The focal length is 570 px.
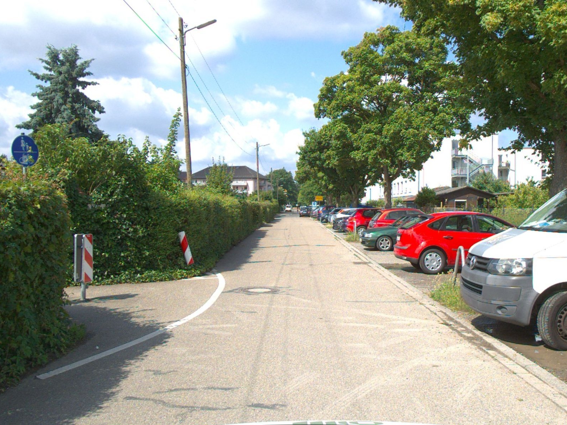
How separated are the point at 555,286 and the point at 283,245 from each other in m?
17.2

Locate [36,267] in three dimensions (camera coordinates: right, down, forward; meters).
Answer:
(-2.34, 0.50, 5.53)

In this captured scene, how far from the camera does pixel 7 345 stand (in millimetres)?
5404

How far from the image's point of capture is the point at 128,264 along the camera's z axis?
39.2 feet

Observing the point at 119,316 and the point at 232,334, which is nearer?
the point at 232,334

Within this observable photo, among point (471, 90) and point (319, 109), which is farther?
point (319, 109)

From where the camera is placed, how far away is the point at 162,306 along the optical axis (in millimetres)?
9067

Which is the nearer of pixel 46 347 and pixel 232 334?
pixel 46 347

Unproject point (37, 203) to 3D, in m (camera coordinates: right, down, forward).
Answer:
(-2.29, -0.08, 5.43)

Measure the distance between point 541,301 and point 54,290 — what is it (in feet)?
17.9

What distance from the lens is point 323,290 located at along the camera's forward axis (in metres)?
10.9

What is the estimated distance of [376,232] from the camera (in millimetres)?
21118

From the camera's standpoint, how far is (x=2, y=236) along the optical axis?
4.96 m

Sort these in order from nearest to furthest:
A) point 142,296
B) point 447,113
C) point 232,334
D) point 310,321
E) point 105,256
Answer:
point 232,334 < point 310,321 < point 142,296 < point 105,256 < point 447,113

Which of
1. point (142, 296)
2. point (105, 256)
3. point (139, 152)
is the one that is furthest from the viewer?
point (139, 152)

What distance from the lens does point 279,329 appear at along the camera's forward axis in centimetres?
740

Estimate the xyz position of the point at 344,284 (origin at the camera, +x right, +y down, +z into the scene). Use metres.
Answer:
(1.26, 1.42, 11.81)

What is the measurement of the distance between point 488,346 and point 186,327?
12.2 feet

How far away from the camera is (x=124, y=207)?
1186 cm

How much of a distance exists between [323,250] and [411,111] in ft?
34.2

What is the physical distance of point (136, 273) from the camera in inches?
475

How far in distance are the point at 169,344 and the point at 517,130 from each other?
700cm

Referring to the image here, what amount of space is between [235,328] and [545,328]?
3715mm
